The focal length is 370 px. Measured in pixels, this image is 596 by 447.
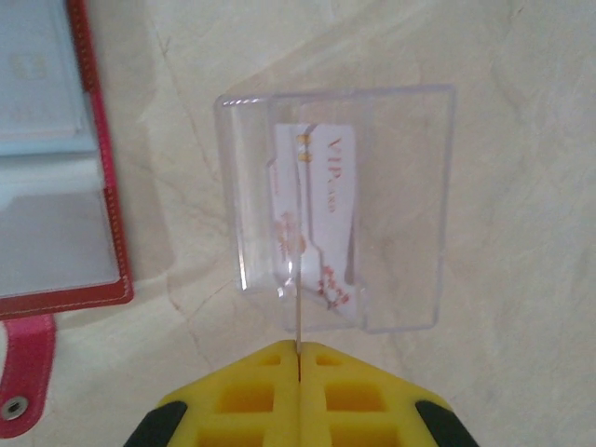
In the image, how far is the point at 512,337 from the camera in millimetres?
269

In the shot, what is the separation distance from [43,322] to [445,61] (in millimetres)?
247

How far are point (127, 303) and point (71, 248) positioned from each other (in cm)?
4.1

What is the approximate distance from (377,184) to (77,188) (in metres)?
0.149

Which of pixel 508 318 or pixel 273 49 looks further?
pixel 508 318

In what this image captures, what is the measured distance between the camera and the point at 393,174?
20.5 centimetres

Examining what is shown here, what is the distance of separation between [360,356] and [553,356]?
6.68 inches

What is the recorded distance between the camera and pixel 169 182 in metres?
0.178

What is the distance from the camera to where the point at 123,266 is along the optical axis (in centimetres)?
17.8

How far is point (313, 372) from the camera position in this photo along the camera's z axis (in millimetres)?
74

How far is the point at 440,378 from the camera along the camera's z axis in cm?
26.4

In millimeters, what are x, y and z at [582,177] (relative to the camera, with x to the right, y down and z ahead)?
(190, -31, 239)

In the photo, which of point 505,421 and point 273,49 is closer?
point 273,49

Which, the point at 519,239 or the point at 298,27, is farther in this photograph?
the point at 519,239

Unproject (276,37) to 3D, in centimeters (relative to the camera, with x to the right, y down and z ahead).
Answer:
(-0.8, -8.7, 17.0)

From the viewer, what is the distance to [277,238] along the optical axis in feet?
0.649

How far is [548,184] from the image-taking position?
23.4cm
